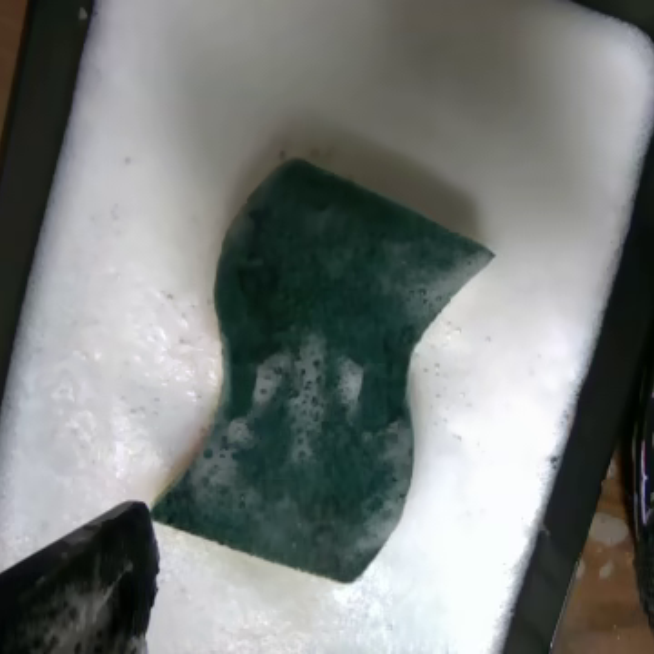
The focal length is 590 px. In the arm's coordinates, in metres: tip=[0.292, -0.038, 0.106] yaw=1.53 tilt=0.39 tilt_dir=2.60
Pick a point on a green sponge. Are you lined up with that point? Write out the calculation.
Green sponge: at (329, 391)
Going straight down, the gripper lands at: (339, 412)
Offset right in the picture: about -0.003 m
Offset up in the picture: about 0.006 m
Picture right, in the arm's axes = (cos(yaw), sin(yaw)) = (cos(1.53), sin(1.53)) = (0.041, 0.999)
Picture up, in the arm's axes = (-sin(yaw), cos(yaw)) = (-0.999, 0.041)
Move = offset right * picture right + offset up * picture up = -0.003 * (0.041, 0.999) + 0.006 * (-0.999, 0.041) = (-0.006, -0.003) m
Goal = tip + move = (0.292, -0.038) + (-0.006, -0.003) = (0.286, -0.041) m
Distance to move = sqrt((-0.006)^2 + (-0.003)^2) = 0.007 m
Lined up (within 0.02 m)? 0.007 < 0.02, so yes
